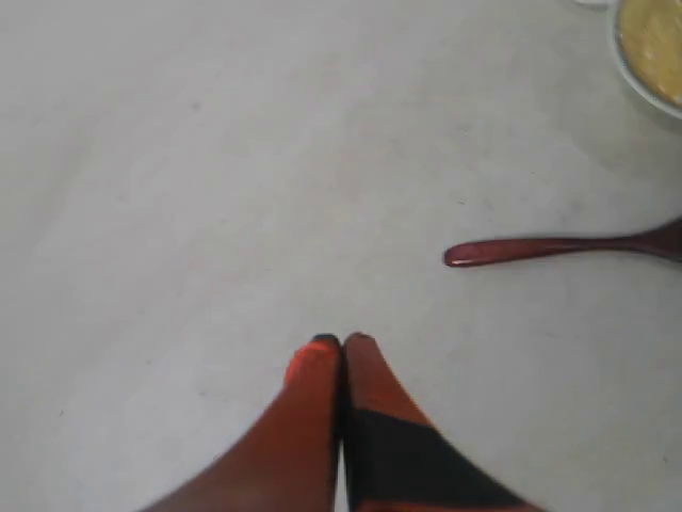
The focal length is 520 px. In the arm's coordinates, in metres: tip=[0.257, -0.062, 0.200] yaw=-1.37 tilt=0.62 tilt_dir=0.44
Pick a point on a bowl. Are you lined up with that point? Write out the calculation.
Bowl: pixel (647, 48)
Spot straight below the gripper: (398, 366)
Gap right in the picture ≈ 0.144 m
Gap up in the picture ≈ 0.175 m
Picture right, in the arm's axes = (cos(yaw), sin(yaw)) = (cos(-1.37), sin(-1.37)) = (0.199, -0.980)
Picture up, in the arm's axes = (-sin(yaw), cos(yaw)) = (0.980, 0.199)
Move = gap right * picture right + gap up * picture up = 0.144 * (0.199, -0.980) + 0.175 * (0.980, 0.199) = (0.200, -0.106) m
Goal = tip + move = (0.257, -0.062) + (0.200, -0.106) = (0.457, -0.168) m
Length of the move = sqrt(0.200^2 + (-0.106)^2) = 0.226 m
Lined up (within 0.02 m)? 0.226 >= 0.02, so no
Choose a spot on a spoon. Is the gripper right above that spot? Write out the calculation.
Spoon: pixel (565, 249)
Spot straight below the gripper: (398, 366)
Gap right in the picture ≈ 0.101 m
Gap up in the picture ≈ 0.069 m
Picture right, in the arm's axes = (cos(yaw), sin(yaw)) = (cos(-1.37), sin(-1.37)) = (0.199, -0.980)
Picture up, in the arm's axes = (-sin(yaw), cos(yaw)) = (0.980, 0.199)
Move = gap right * picture right + gap up * picture up = 0.101 * (0.199, -0.980) + 0.069 * (0.980, 0.199) = (0.088, -0.085) m
Goal = tip + move = (0.257, -0.062) + (0.088, -0.085) = (0.345, -0.147) m
Length of the move = sqrt(0.088^2 + (-0.085)^2) = 0.122 m
Lined up (within 0.02 m)? 0.122 >= 0.02, so no
